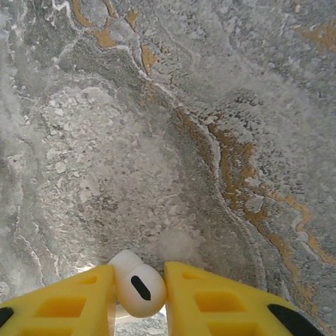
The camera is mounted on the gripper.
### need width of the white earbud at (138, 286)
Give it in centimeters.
1.5

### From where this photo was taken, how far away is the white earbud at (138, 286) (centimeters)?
8.3

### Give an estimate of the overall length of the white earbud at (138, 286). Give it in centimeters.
2.3

